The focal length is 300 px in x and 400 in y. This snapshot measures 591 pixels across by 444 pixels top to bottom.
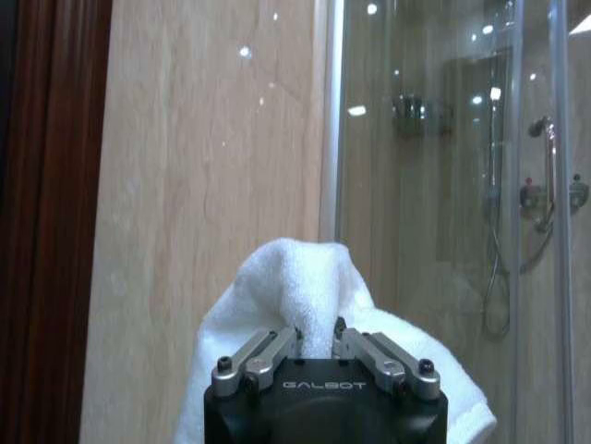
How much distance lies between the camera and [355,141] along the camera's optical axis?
2.368 feet

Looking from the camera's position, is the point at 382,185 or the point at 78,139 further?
the point at 382,185

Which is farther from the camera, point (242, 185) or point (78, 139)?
point (242, 185)

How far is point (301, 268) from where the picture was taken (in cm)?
19.1

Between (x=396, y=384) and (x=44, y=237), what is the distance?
0.965 ft

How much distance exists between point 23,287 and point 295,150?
1.502 feet

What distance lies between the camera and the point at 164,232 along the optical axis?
37.4cm

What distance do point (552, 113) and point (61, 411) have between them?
766mm

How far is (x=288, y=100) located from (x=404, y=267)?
358 millimetres

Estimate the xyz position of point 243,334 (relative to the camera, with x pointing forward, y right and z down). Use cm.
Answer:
(20.5, -3.7, 5.5)

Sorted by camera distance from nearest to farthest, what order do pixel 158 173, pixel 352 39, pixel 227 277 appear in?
pixel 158 173
pixel 227 277
pixel 352 39

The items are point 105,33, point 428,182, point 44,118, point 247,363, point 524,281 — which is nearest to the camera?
point 247,363

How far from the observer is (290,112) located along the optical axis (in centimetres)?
60.0

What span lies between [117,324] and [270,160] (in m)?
0.312

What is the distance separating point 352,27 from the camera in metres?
0.761

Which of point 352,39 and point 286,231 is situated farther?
point 352,39

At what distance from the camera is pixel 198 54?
413 millimetres

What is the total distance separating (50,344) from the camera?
0.261m

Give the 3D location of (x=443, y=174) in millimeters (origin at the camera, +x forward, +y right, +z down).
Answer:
(625, 306, -82)

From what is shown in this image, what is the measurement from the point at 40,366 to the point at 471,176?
679mm

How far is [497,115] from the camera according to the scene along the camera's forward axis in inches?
22.78

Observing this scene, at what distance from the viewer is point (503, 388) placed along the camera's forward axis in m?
0.530

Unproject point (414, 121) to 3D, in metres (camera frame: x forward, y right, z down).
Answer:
(0.670, 0.262, -0.177)
